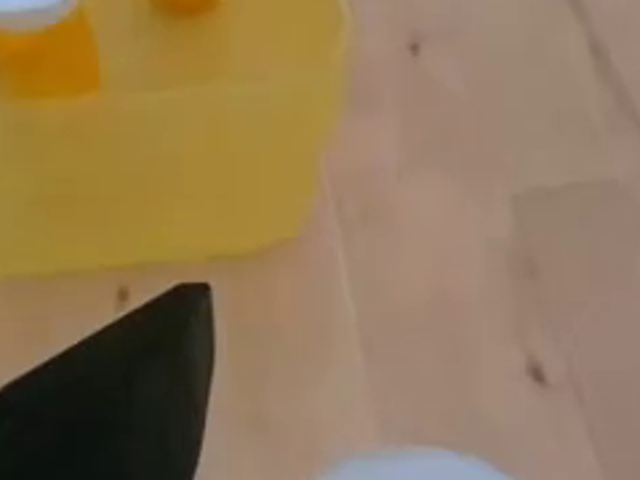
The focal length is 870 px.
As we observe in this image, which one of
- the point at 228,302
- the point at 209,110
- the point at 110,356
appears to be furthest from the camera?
the point at 228,302

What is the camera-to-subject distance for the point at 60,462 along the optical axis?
0.068 m

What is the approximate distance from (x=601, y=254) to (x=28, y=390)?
0.176 meters

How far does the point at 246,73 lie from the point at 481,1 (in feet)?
0.273

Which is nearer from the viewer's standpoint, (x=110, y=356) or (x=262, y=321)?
(x=110, y=356)

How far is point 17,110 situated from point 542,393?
0.130m

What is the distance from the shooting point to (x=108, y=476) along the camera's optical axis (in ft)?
0.252

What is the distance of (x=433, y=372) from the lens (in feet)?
0.669

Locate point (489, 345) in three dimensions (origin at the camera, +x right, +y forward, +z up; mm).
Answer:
(41, 208, -25)

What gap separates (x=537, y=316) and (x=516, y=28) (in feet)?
0.346

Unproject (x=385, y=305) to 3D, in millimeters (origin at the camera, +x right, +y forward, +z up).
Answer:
(16, 213, -16)

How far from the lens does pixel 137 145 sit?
0.582 ft

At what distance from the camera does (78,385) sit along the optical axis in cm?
7.8

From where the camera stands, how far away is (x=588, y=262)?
0.725 ft

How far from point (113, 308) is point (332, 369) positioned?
0.055 m

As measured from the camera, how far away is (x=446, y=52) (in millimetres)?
264

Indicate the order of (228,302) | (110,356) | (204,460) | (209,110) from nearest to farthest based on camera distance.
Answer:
1. (110,356)
2. (209,110)
3. (204,460)
4. (228,302)

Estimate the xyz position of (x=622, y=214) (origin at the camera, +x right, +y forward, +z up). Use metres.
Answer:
(0.082, 0.230, 0.007)

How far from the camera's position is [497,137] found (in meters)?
0.245

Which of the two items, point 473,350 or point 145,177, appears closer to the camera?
point 145,177

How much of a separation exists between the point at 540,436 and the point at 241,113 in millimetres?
98

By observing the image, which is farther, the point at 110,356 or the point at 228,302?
the point at 228,302

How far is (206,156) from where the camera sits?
183 millimetres
